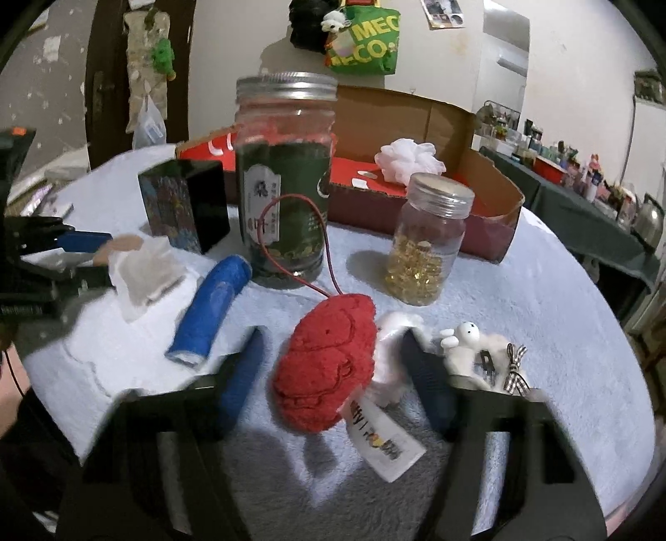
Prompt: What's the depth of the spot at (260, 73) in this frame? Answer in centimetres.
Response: The spot at (260, 73) sits about 114.0 cm away.

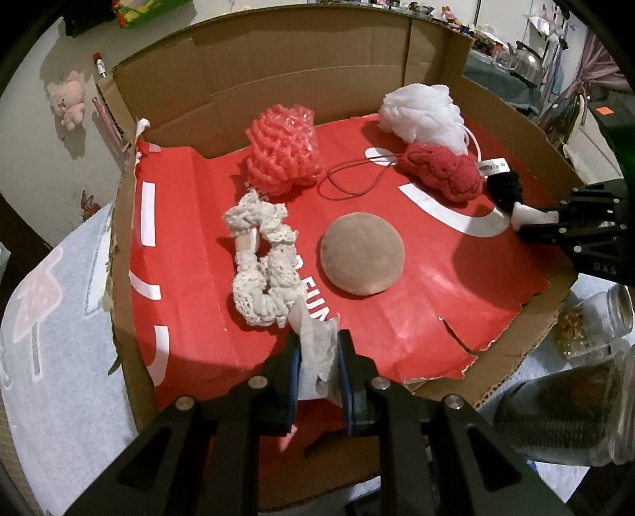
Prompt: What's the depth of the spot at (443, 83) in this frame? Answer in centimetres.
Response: The spot at (443, 83) sits about 21.1 cm away.

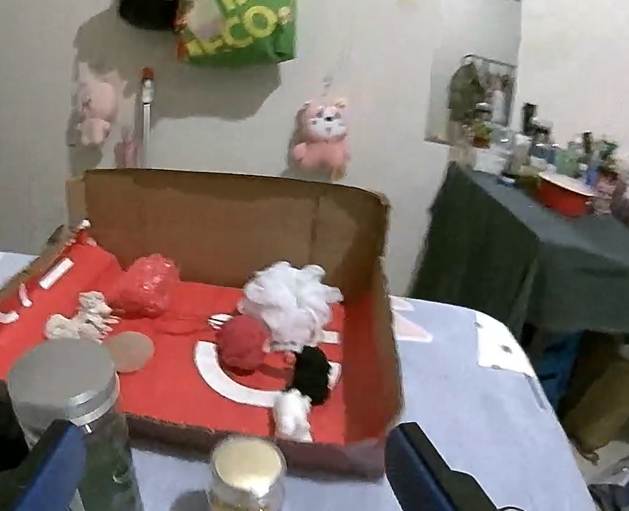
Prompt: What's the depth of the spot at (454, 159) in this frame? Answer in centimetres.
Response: The spot at (454, 159) sits about 141.5 cm away.

